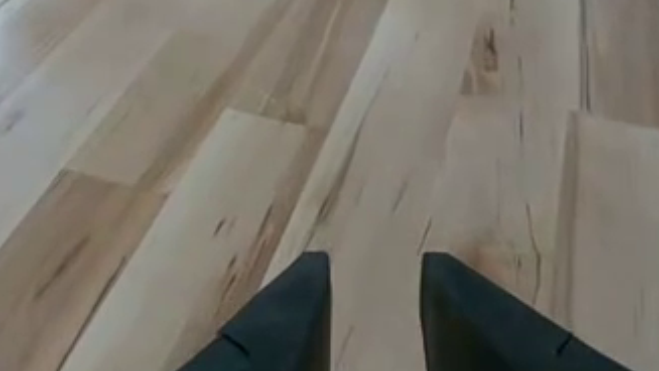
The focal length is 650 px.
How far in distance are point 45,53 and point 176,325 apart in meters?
0.15

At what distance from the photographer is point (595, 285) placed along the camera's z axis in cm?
20.7

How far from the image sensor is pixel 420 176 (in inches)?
9.30

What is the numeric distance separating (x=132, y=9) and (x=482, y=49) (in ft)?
0.54

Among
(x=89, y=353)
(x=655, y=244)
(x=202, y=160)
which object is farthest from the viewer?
(x=202, y=160)

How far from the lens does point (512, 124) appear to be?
0.839 ft

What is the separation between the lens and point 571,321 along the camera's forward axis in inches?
7.78

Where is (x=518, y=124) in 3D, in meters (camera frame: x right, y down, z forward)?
(0.074, -0.024, 0.256)

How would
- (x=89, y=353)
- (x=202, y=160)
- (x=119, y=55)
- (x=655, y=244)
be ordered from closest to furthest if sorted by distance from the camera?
(x=89, y=353) < (x=655, y=244) < (x=202, y=160) < (x=119, y=55)

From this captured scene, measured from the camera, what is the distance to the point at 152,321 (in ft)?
0.64

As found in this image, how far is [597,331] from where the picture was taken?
0.20m

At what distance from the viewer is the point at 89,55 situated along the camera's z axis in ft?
0.92

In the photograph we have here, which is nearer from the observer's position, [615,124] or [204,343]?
[204,343]

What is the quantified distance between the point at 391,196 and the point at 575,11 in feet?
0.49

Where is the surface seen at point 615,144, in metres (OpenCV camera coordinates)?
(0.109, -0.016, 0.249)

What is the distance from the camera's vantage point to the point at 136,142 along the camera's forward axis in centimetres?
24.6

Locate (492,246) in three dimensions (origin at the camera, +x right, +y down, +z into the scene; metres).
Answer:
(0.054, 0.020, 0.216)

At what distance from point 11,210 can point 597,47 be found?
24.8 centimetres

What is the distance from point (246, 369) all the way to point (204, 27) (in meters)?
0.25

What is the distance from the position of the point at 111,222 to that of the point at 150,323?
43mm

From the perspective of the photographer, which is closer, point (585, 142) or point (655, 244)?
point (655, 244)

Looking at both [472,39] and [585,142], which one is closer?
[585,142]

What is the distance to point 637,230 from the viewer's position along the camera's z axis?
221 millimetres
